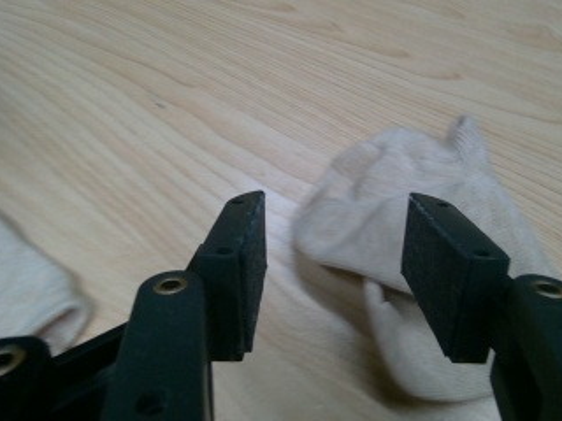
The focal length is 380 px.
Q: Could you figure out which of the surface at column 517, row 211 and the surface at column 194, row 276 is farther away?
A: When the surface at column 517, row 211 and the surface at column 194, row 276 are compared by camera distance, the farther is the surface at column 517, row 211.
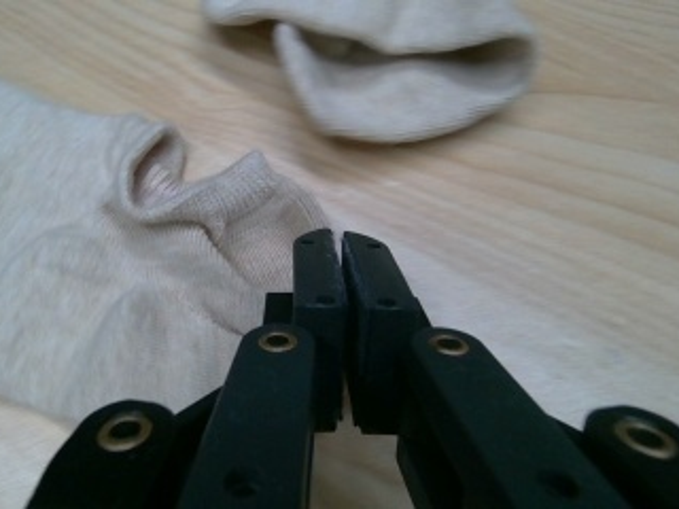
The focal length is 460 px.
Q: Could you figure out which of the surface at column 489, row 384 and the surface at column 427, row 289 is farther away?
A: When the surface at column 489, row 384 and the surface at column 427, row 289 are compared by camera distance, the farther is the surface at column 427, row 289.
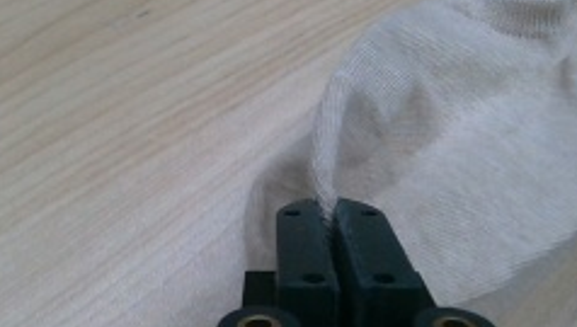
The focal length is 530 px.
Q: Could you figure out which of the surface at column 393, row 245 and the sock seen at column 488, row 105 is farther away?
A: When the surface at column 393, row 245 and the sock seen at column 488, row 105 are compared by camera distance, the farther is the sock seen at column 488, row 105.
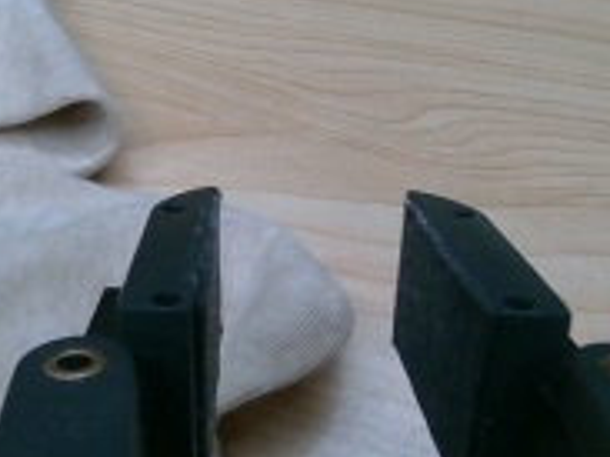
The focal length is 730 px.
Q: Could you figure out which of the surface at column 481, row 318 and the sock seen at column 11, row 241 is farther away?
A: When the surface at column 481, row 318 and the sock seen at column 11, row 241 are compared by camera distance, the farther is the sock seen at column 11, row 241.
